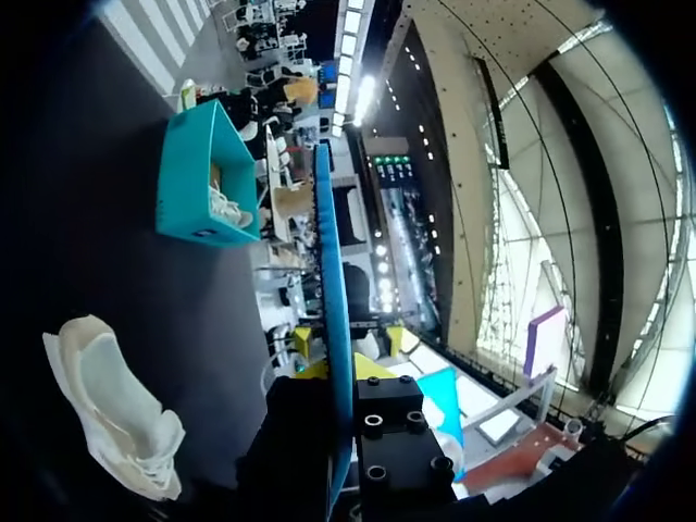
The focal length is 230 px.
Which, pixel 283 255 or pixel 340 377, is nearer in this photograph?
pixel 340 377

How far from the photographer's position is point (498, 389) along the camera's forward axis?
3561mm

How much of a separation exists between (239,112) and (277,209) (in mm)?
1048

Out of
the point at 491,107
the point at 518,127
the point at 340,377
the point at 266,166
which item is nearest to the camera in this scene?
the point at 340,377

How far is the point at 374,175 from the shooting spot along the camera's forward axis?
6.401 meters

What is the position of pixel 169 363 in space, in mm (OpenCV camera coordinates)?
(-340, 187, 317)

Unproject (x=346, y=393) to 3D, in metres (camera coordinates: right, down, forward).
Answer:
(0.000, 0.041, 0.067)

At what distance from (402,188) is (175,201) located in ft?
22.242

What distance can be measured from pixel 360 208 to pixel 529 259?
4693 millimetres

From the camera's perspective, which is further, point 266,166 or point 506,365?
point 506,365

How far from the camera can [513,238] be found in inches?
171.99

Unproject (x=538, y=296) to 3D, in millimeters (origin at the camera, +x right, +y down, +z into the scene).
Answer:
(4119, 630, 3589)

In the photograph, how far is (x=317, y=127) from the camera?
6.150m

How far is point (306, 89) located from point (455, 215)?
456.2cm

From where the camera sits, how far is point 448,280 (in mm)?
6164

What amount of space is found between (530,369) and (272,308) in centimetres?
385.7

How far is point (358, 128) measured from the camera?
636.5 centimetres

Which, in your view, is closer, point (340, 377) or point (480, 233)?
point (340, 377)

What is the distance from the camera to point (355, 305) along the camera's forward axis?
0.329 meters

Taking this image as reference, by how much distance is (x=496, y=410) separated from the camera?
4.961 ft

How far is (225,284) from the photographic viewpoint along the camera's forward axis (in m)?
0.682

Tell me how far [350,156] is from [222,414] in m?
7.118

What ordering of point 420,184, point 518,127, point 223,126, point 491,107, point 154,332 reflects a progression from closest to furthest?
point 154,332 → point 223,126 → point 518,127 → point 491,107 → point 420,184
